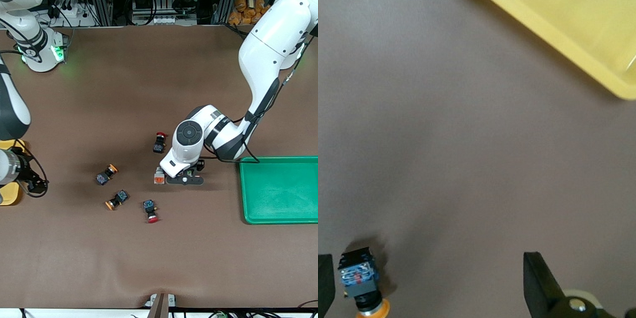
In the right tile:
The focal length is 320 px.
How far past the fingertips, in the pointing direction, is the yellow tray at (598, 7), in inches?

7.5 inches

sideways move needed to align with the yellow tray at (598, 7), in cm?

16.7 centimetres to the right

